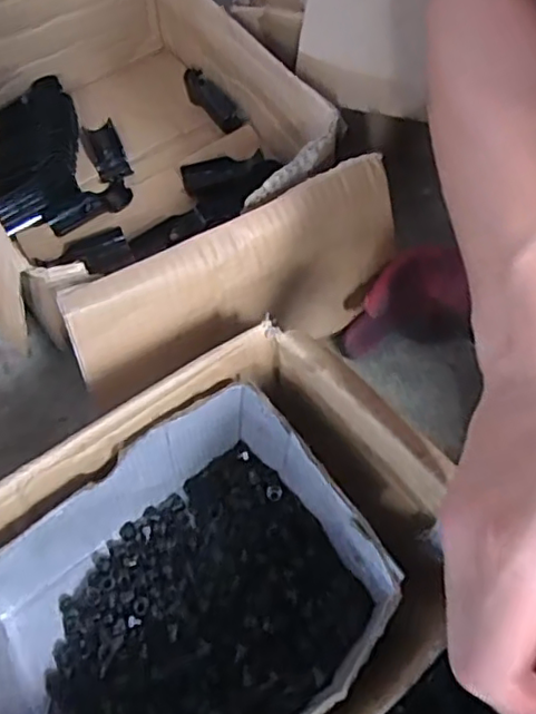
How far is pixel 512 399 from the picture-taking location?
0.311 metres

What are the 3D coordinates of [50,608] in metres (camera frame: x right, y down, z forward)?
(-0.140, 0.151, 0.457)

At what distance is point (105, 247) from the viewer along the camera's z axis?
1.930ft

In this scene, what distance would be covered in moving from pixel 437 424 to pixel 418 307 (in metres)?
0.092

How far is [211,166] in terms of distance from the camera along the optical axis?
24.81 inches

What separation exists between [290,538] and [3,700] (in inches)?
7.55

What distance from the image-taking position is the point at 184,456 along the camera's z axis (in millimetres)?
467

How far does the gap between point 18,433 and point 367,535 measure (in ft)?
0.930

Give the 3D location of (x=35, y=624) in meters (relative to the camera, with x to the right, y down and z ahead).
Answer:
(-0.148, 0.158, 0.452)

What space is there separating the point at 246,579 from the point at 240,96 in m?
0.431

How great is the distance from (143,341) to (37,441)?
0.463 feet

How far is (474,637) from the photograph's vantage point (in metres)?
0.276

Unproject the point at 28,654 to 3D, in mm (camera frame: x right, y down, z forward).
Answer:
(-150, 173, 448)

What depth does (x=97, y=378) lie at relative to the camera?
0.459 m

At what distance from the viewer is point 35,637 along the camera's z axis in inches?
17.74

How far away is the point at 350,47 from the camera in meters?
0.537

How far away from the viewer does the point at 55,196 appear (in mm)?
606
